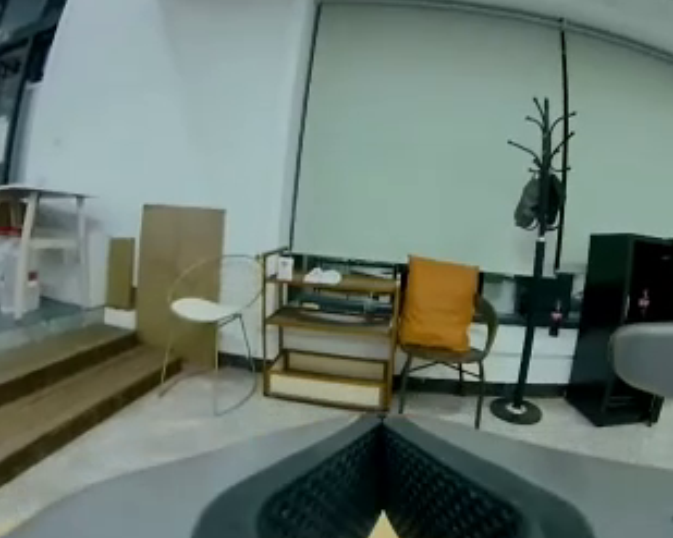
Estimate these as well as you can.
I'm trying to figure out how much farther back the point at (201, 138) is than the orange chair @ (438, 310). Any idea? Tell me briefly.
It's 0.34 m deeper.
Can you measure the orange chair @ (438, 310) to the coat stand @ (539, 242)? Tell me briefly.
Approximately 0.64 m.
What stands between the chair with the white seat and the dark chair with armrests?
A wooden shelf unit stands between the two chairs.
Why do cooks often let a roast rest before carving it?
Resting helps the meat hold on to its juices, so less runs out when it is cut.
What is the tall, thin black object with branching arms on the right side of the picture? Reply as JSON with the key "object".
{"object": "coat stand"}
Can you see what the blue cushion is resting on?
There's no blue cushion that I can see, but an orange one is resting on a chair.
